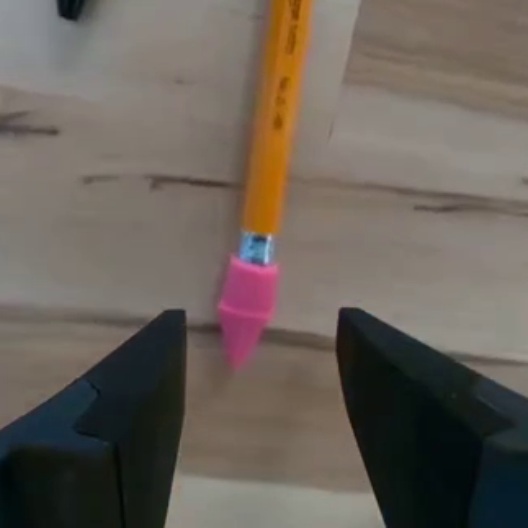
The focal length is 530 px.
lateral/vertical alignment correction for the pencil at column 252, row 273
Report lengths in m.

0.003 to the left; 0.008 up

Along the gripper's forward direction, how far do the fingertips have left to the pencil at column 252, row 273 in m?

0.011

